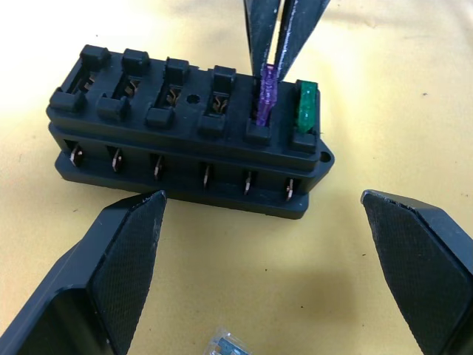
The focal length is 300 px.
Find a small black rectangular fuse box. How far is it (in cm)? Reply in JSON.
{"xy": [140, 123], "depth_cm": 9.6}
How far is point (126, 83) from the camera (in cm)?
10.6
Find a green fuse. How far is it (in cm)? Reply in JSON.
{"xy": [306, 117], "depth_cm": 9.5}
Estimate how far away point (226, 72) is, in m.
0.101
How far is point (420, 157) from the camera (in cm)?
13.3
